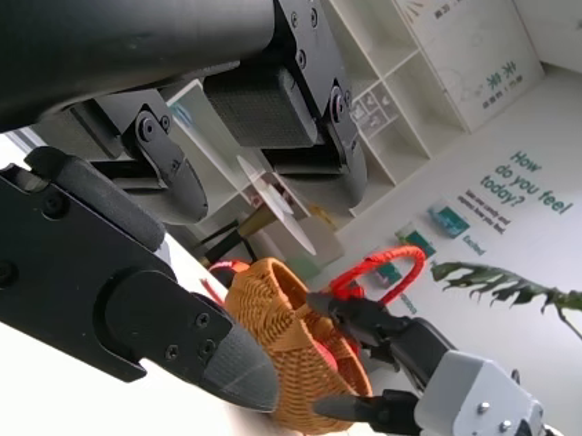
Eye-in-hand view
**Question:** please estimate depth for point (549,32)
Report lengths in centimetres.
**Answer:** 370.3 centimetres

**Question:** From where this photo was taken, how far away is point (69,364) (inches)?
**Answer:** 13.4 inches

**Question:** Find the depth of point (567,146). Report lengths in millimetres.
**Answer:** 3531 millimetres

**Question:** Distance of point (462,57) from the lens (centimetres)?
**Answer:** 386.2 centimetres

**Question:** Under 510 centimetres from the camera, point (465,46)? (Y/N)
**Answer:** Y

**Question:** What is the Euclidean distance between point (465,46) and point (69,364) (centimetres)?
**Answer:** 396.8 centimetres

